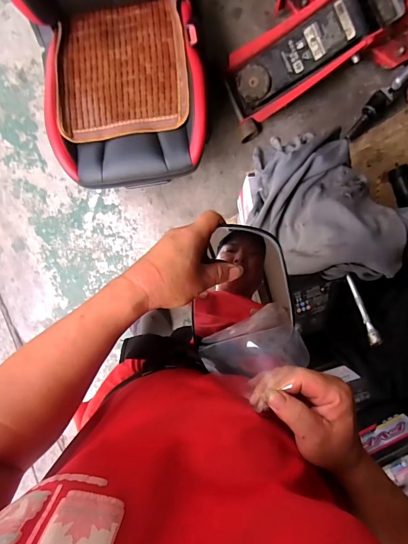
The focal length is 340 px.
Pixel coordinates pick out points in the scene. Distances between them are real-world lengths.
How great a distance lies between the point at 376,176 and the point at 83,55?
1.08 meters

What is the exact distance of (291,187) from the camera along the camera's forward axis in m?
0.88

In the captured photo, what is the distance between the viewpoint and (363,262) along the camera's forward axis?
75.7 cm

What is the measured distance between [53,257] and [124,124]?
0.64 m

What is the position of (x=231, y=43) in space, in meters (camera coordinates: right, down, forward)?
(0.098, -0.763, 1.411)

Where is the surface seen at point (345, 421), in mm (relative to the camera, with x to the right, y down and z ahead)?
(129, 138, 289)

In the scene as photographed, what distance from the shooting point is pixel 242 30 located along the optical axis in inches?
56.28

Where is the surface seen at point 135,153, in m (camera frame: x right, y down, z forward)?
(-0.219, -0.348, 1.200)

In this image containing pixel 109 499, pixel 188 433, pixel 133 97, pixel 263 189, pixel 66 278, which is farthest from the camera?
pixel 66 278

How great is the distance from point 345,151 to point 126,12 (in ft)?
2.83

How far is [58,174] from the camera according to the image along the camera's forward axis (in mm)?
1521

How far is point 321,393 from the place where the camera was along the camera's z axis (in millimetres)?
294

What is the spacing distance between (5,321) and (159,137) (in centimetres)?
105.2

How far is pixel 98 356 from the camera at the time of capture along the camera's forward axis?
32.6 cm

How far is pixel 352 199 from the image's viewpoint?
852 millimetres

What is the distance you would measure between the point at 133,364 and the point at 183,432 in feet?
0.60

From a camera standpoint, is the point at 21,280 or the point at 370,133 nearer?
the point at 370,133

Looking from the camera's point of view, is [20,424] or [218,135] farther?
[218,135]

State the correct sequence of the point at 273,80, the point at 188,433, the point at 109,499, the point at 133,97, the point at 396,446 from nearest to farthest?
1. the point at 109,499
2. the point at 188,433
3. the point at 396,446
4. the point at 133,97
5. the point at 273,80

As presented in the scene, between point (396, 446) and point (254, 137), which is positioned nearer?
point (396, 446)

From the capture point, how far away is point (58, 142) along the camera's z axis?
1.19 metres

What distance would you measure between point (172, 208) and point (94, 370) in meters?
1.13

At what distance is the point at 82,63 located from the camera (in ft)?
4.12
